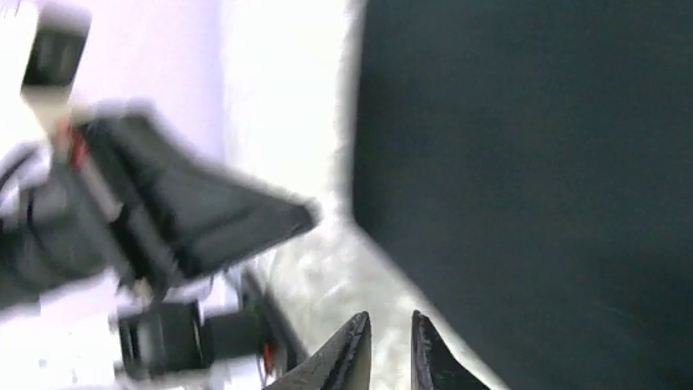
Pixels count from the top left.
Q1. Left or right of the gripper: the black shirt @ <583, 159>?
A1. right

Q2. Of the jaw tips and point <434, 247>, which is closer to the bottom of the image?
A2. the jaw tips

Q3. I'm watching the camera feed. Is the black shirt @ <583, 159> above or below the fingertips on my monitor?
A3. above

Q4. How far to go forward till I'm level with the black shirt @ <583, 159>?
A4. approximately 4.7 cm

